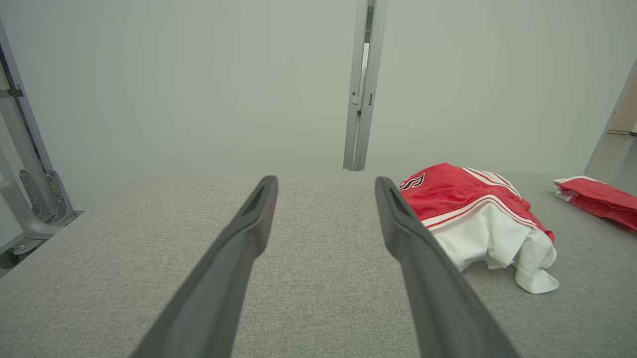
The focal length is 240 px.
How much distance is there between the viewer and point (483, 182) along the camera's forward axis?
342 mm

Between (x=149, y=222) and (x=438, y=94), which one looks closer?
(x=149, y=222)

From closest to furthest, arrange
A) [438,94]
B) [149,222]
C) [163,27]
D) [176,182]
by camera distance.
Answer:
[149,222], [176,182], [163,27], [438,94]

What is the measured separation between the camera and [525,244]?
0.27 metres

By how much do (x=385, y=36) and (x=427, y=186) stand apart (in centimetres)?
55.0

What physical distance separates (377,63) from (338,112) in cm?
18.6

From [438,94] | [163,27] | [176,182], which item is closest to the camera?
[176,182]

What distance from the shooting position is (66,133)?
0.75 m

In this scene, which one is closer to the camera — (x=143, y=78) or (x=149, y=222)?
(x=149, y=222)

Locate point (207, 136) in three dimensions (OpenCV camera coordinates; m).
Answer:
(-0.362, -0.112, 0.794)

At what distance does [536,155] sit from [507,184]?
0.80 meters

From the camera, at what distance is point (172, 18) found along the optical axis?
2.143ft

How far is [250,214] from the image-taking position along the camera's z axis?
85mm

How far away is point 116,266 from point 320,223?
0.25m

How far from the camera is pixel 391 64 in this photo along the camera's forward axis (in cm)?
73.7

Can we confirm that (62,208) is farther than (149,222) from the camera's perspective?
Yes

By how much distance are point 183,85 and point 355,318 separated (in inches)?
30.55

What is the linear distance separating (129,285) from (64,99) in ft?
2.68

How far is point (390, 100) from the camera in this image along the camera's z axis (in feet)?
2.56

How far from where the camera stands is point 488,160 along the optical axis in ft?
2.95

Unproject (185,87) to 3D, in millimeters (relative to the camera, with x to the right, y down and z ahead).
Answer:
(-401, -253, 729)

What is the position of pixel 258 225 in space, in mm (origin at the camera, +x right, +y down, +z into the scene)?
(-20, 18, 81)

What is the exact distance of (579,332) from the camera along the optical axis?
0.727 feet
